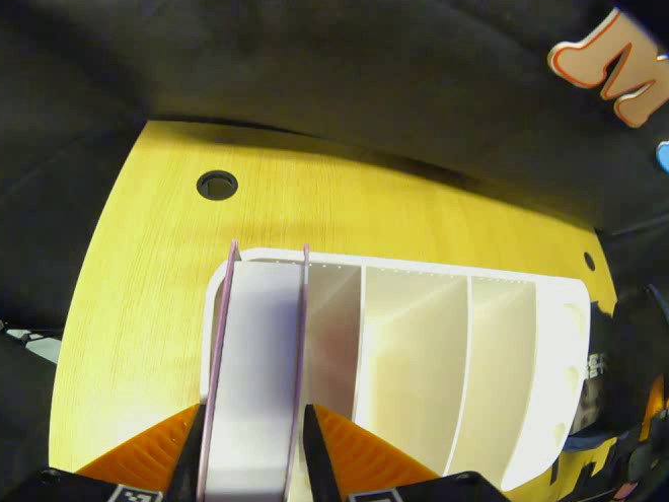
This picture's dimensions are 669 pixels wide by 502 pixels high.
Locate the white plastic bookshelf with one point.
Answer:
(425,360)

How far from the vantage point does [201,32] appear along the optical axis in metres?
0.20

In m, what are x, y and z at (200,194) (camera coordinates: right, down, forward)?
(-0.162, -0.082, 0.368)

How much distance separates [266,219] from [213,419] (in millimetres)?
309

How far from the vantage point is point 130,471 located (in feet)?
0.20

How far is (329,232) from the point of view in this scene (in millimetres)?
409

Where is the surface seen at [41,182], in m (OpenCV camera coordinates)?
(-0.346, -0.108, 0.266)

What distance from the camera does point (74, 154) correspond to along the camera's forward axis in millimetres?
284

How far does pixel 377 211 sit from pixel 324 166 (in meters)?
0.10

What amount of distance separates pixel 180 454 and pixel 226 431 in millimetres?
24

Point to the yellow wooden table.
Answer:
(142, 308)

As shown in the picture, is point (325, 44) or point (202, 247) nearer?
point (325, 44)

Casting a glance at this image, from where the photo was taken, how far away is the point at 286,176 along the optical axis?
1.393 ft

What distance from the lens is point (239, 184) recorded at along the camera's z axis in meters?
0.40

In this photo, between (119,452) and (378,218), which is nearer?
(119,452)

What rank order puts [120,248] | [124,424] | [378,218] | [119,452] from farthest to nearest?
1. [378,218]
2. [120,248]
3. [124,424]
4. [119,452]

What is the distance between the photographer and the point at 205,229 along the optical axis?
13.82 inches

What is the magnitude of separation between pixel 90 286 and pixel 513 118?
0.52 meters

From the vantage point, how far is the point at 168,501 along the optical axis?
2.02 inches
